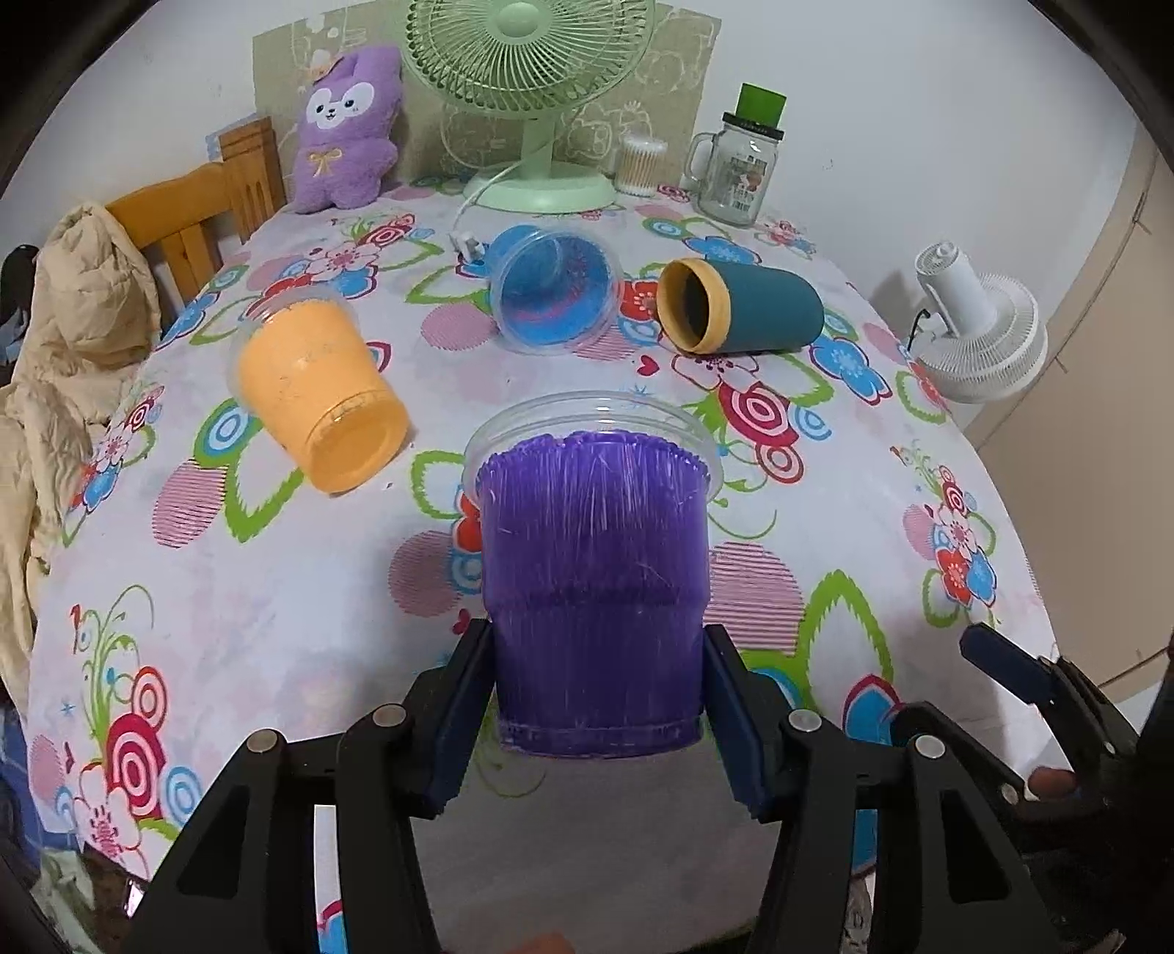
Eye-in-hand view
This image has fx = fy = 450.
Q: Taking image rows numbered from the bottom, is the row of the purple plastic cup at (593, 588) minus the row of the blue cup at (555, 290) negative or positive?
A. positive
B. negative
A: B
Q: To drag the orange cup at (323, 401) toward the middle of the image, which side of it do you hold, right or left?
A. right
B. left
A: A
Q: In Hebrew reading order, which of the teal tumbler or the blue cup at (555, 290) would be read last?
A. the blue cup
B. the teal tumbler
A: A
Q: To centre the orange cup at (323, 401) in a zoomed-in view, which direction should the image itself be dragged, right or left?
A. right
B. left
A: A
Q: If a person looks straight into the lens, is the teal tumbler on their right side relative to the blue cup at (555, 290)?
A. yes
B. no
A: B
Q: If the camera moved only as far as the purple plastic cup at (593, 588) is away, would it still fall short of the teal tumbler?
A. no
B. yes
A: B
